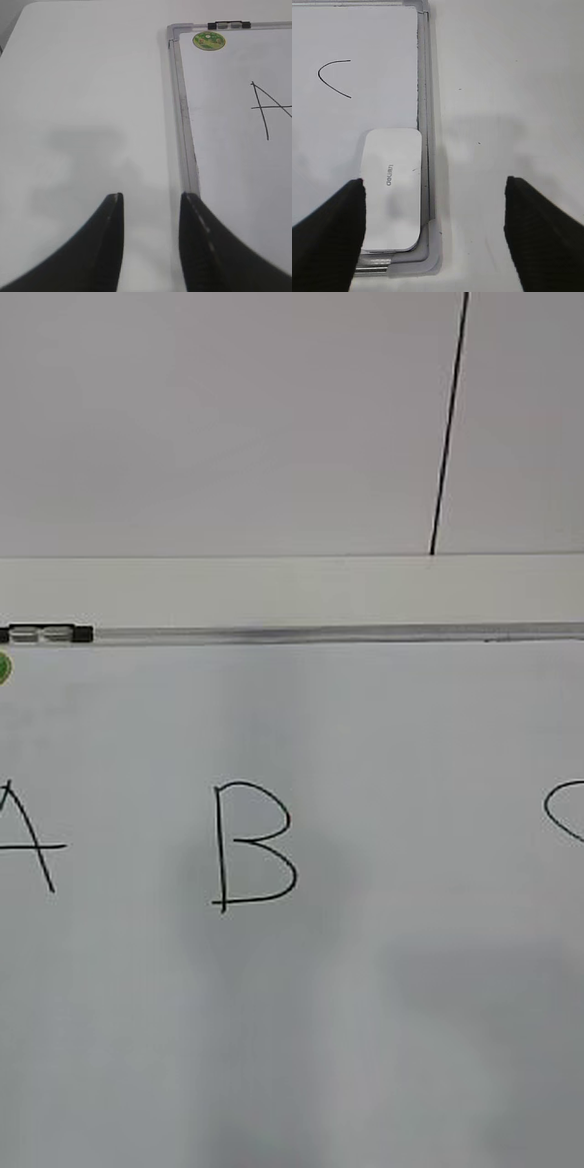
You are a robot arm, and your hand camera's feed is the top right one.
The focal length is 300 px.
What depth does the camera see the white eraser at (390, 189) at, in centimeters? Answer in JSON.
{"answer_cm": 29.1}
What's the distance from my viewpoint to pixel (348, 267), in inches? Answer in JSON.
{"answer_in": 4.0}
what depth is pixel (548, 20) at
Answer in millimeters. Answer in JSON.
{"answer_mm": 516}
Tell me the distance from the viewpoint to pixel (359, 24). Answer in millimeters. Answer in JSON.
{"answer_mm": 487}
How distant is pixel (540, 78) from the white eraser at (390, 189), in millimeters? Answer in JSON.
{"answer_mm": 282}
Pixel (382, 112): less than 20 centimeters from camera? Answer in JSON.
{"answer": false}
